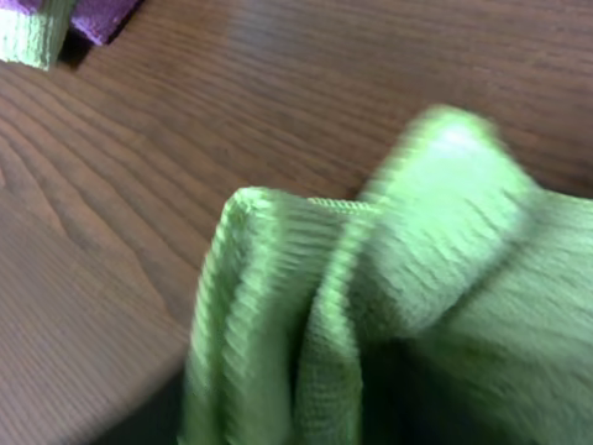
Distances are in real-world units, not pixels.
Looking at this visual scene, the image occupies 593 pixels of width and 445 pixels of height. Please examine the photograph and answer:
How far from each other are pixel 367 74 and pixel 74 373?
0.644 ft

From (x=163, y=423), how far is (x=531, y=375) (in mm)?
115

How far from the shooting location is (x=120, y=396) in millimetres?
179

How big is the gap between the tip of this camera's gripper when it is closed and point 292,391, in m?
0.017

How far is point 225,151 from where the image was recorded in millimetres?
198

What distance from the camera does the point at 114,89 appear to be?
245 mm

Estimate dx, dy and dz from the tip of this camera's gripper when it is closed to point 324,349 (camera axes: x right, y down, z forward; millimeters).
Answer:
(6, -1, 12)

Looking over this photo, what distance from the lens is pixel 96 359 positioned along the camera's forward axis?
18.9 centimetres

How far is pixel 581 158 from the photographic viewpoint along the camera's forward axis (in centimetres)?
13.7

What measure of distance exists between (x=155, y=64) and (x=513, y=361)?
234 mm

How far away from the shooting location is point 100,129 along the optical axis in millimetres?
239

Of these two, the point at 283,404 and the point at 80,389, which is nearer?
the point at 283,404

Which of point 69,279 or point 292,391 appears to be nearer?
point 292,391

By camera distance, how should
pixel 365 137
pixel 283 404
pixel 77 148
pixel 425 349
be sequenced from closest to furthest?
1. pixel 283 404
2. pixel 425 349
3. pixel 365 137
4. pixel 77 148

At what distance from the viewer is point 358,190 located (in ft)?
0.540

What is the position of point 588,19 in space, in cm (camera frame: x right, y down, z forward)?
(11.3, -7.8, 15.0)

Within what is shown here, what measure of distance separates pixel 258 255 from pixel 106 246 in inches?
4.90

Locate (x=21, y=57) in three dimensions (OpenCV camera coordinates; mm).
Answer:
(-171, -103, 249)

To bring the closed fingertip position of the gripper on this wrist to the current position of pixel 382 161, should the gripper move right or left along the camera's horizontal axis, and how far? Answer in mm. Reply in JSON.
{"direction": "right", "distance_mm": 34}

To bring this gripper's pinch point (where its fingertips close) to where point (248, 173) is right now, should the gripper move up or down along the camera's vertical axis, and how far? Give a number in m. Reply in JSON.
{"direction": "up", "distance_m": 0.057}

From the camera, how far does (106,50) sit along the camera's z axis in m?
0.260

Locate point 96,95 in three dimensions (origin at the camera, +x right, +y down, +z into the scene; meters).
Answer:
(-0.124, -0.079, 0.249)

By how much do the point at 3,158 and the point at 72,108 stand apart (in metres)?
0.062

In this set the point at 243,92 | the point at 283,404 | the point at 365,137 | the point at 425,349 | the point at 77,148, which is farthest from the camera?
the point at 77,148

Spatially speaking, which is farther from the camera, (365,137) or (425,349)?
(365,137)

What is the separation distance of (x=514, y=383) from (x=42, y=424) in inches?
8.08

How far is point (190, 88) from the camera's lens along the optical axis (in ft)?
0.723
